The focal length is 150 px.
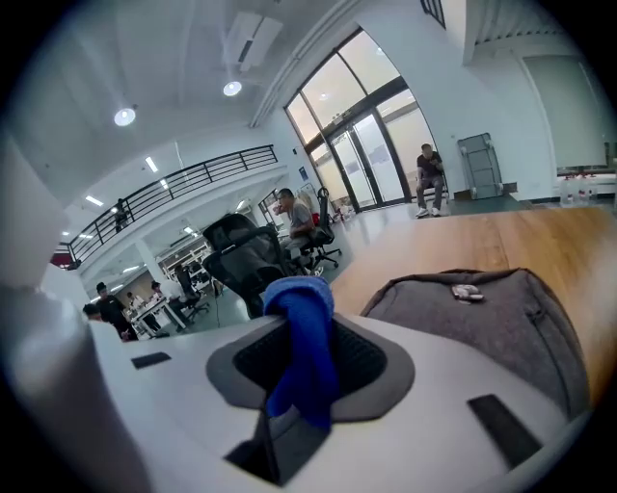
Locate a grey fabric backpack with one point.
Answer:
(488, 323)

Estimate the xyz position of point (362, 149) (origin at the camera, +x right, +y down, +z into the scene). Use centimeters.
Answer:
(142.0, -247.7, 337.8)

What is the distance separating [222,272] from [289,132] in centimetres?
540.5

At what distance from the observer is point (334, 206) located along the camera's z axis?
16.612ft

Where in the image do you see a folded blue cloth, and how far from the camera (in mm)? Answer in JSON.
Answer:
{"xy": [301, 313], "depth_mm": 90}

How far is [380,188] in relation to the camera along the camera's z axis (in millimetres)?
3584

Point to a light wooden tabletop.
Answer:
[521, 242]

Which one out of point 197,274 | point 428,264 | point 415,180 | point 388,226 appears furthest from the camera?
point 197,274

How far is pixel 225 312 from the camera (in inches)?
89.12

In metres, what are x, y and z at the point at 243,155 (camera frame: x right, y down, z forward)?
(-2.438, -3.201, 4.624)

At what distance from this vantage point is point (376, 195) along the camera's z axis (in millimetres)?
3774

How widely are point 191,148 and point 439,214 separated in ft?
22.916

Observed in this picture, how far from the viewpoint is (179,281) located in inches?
92.57

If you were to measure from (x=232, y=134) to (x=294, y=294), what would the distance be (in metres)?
6.636

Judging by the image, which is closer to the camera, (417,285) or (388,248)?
(417,285)

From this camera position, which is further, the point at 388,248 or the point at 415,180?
the point at 415,180

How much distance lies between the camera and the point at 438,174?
1.993m

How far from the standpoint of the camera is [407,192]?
3.089 metres

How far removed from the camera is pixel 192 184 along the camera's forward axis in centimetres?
361.7

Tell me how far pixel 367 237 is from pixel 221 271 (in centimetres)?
239.9
